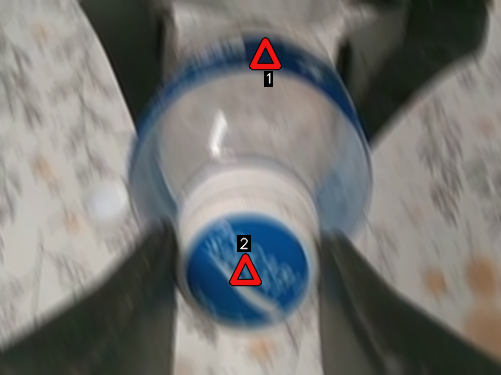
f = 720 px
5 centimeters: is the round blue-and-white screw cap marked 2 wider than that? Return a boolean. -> false
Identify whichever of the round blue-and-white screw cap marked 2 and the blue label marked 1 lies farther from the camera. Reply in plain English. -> The blue label is further away.
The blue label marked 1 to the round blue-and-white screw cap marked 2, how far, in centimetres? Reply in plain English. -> Roughly 6.4 centimeters in a straight line.
